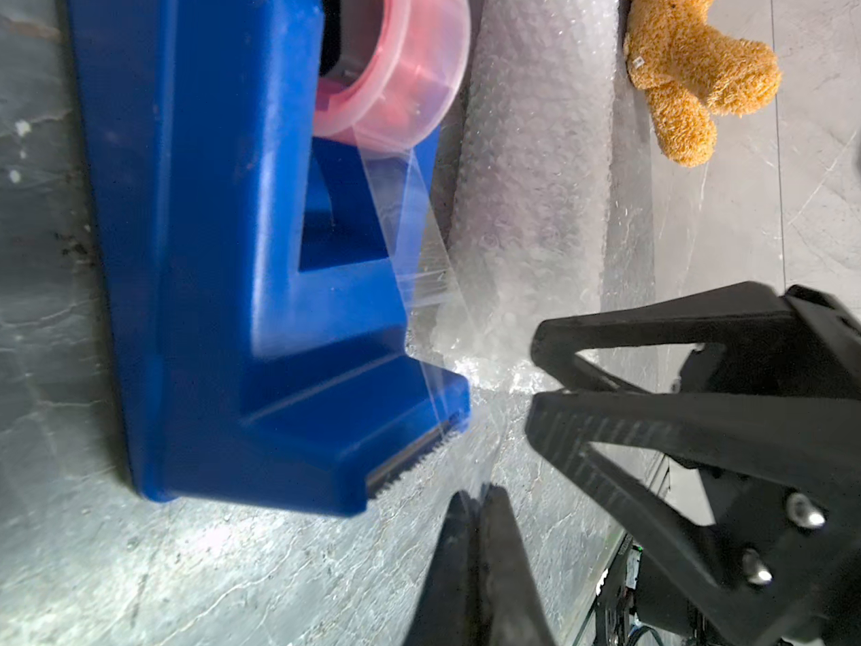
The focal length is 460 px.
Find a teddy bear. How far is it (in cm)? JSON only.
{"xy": [700, 72], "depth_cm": 50.9}
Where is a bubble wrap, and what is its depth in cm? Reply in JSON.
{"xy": [528, 230], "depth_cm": 19.2}
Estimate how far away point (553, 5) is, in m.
0.229
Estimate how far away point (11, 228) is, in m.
0.093
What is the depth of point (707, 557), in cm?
12.3
